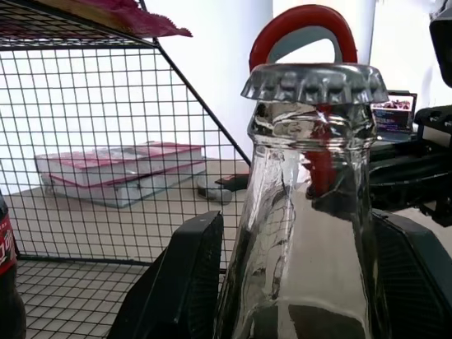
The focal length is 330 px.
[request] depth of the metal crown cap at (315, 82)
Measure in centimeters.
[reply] Around 6.8 centimeters.
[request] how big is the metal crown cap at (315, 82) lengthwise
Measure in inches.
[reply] Probably 1.2 inches.
